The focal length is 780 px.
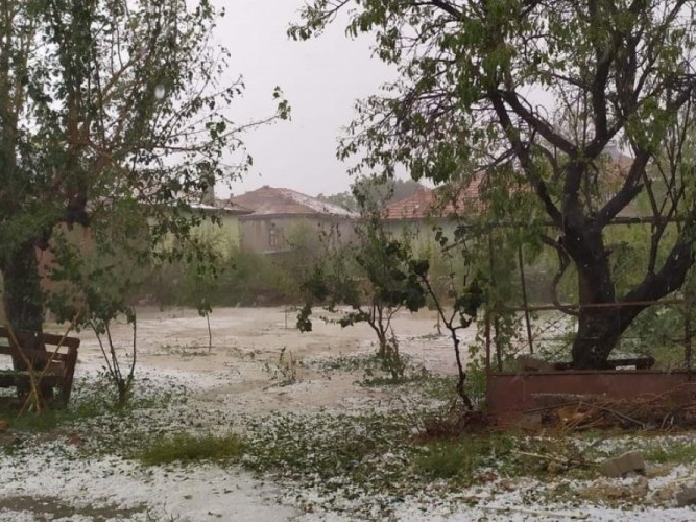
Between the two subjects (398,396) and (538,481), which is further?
(398,396)

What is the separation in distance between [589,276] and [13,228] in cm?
590

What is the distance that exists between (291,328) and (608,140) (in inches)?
475

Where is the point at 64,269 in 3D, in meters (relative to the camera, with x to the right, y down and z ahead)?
(-2.93, 0.09, 7.98)

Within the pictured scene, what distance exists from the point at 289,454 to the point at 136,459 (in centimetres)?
122

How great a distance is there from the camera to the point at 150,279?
9.16m

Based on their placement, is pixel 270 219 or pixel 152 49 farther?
pixel 270 219

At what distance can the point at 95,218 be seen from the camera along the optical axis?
875 centimetres

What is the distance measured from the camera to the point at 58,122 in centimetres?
819

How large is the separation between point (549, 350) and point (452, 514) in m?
5.57

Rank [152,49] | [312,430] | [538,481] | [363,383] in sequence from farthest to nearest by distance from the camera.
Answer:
[363,383] > [152,49] > [312,430] > [538,481]

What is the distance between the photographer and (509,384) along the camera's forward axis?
7017mm

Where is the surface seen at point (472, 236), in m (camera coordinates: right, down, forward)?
(1.18, -0.23, 7.42)

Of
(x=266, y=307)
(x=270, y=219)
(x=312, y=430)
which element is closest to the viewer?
(x=312, y=430)

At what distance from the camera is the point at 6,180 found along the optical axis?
7.86 m

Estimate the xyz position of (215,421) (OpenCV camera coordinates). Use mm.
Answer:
(-1352, 1634, 7923)

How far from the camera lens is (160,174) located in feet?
28.1

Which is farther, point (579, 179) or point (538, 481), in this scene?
point (579, 179)

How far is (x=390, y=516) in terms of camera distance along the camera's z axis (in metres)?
4.61

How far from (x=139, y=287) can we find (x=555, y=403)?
15.0 ft

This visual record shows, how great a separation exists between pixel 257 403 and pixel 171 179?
9.08 ft

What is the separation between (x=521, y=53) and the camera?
25.3 feet

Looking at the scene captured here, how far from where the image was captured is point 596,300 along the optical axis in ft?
27.2
